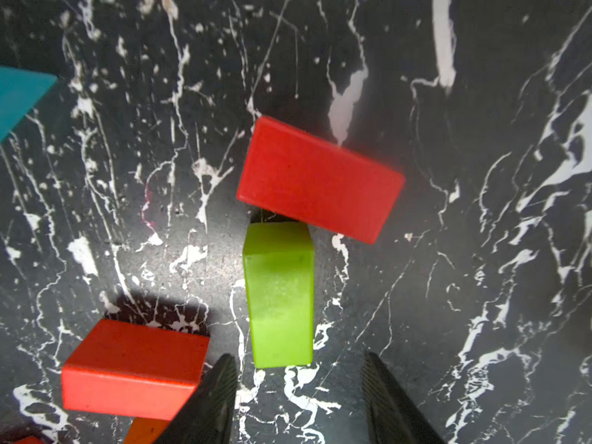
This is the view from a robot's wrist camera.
Give the depth of the red brick located at (319,181) relative to the camera. Answer: 91 mm
Give the depth of point (99,222) relative to the camera. Answer: 122 mm
Give the depth of the green brick located at (281,296) relative to the camera. Answer: 107 mm
Give the depth of the marble table located at (494,269) relative to the camera. Answer: 147 mm
